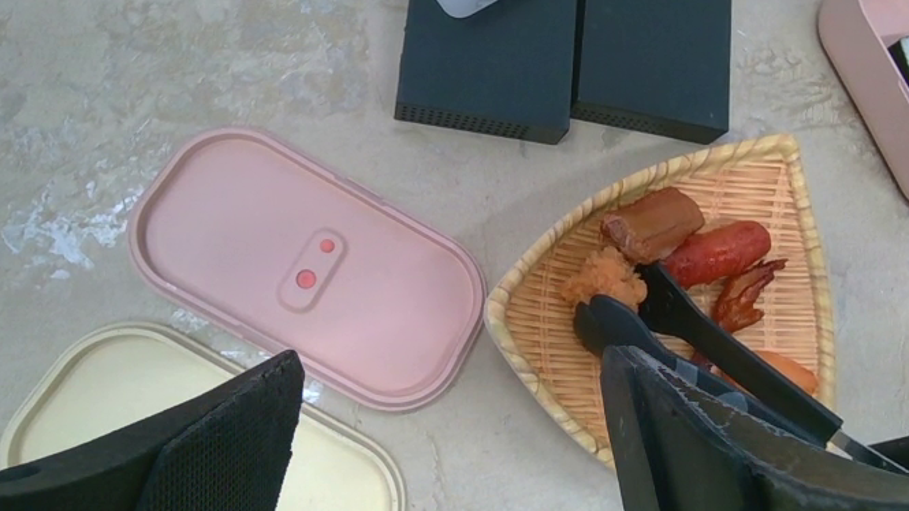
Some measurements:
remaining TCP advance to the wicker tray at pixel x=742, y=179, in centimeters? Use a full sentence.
Only counting the approach direction, the wicker tray at pixel x=742, y=179 is forward of the fingertip plane by 19.1cm.
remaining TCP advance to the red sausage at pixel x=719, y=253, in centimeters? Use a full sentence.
Only counting the approach direction, the red sausage at pixel x=719, y=253 is forward of the fingertip plane by 14.3cm.
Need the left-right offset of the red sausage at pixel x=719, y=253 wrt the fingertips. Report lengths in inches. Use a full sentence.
To line the gripper up with the red sausage at pixel x=719, y=253, it needs to move 5.4in to the right.
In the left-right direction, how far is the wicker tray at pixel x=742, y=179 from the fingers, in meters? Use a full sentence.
To line the gripper up with the wicker tray at pixel x=742, y=179, it needs to move 0.160m to the right.
